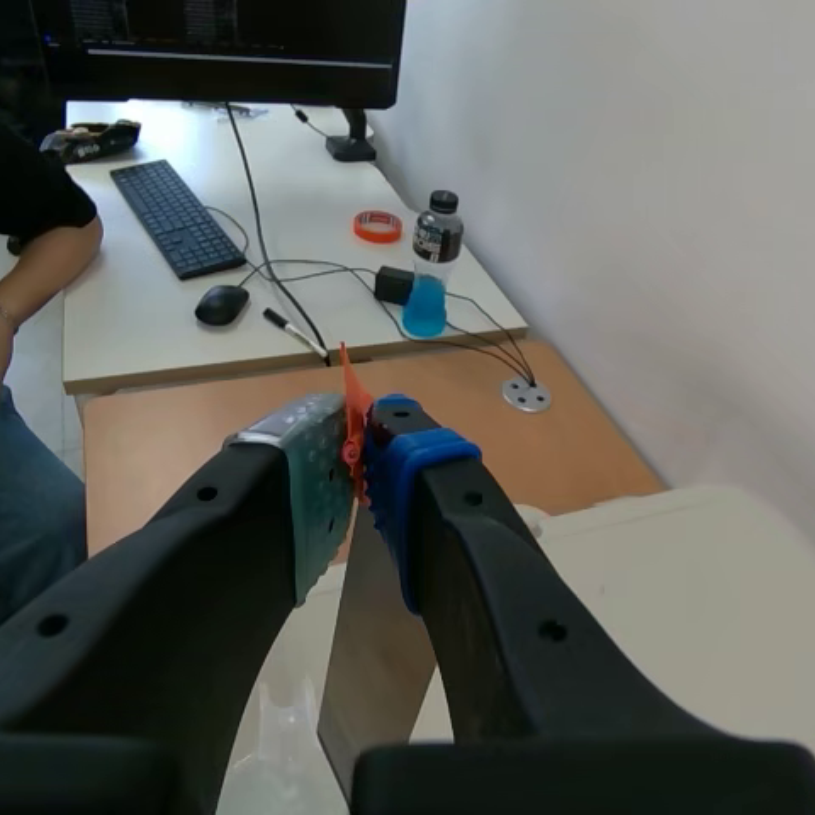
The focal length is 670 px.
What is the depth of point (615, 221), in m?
0.890
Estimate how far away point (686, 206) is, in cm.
77.4
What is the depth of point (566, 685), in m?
0.059
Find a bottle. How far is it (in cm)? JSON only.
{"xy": [438, 236], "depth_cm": 91.0}
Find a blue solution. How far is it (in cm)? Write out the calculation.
Position in the image: (423, 313)
Endpoints: (424, 275), (424, 337)
Apparent size = 337 - 275 = 62 px
Actual size: about 9.4 cm
Depth = focal length * actual size / apparent size = 670 * 9.4 / 62 = 101.6 cm
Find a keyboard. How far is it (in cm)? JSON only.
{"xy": [194, 245], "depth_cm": 110.1}
